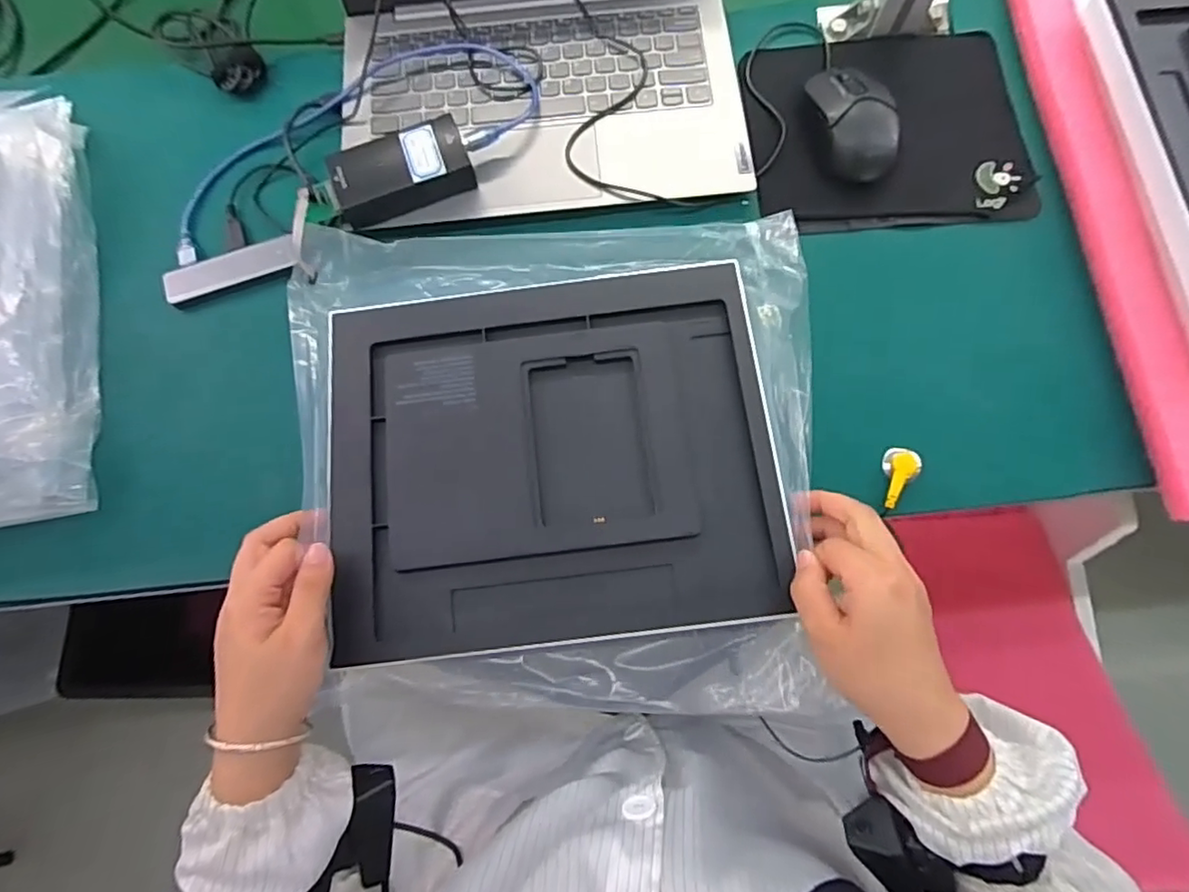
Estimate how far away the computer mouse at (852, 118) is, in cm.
47.6
